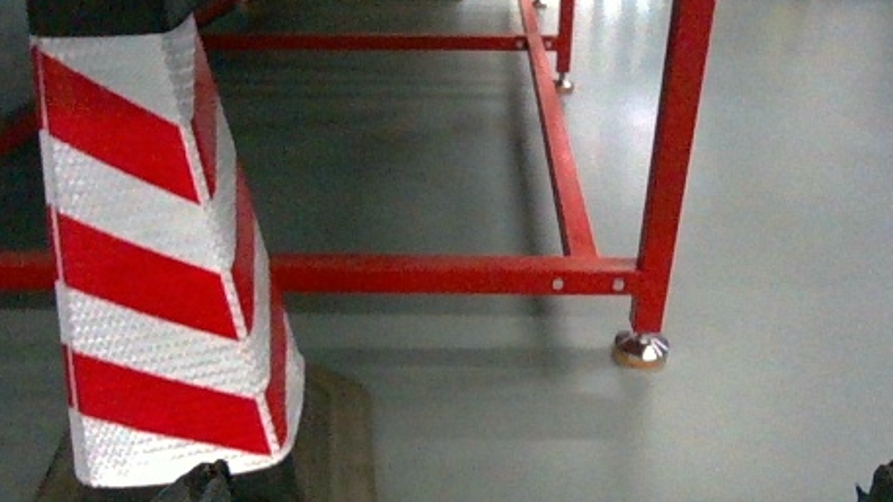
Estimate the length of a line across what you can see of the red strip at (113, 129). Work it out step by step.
Real size ≈ 5.3 cm
Endpoints: (98, 158), (129, 102)
Size in the image = √((129 − 98)² + (158 − 102)²) = 64 px
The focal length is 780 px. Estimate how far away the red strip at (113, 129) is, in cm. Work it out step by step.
Distance = focal length × real size ÷ size in the image = 780 × 5.3 ÷ 64 = 64.6 cm
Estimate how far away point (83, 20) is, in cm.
58.8
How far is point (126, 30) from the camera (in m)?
0.595
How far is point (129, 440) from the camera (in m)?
0.732
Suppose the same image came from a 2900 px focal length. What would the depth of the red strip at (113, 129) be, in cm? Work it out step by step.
Distance = focal length × real size ÷ size in the image = 2900 × 5.3 ÷ 64 = 240.2 cm
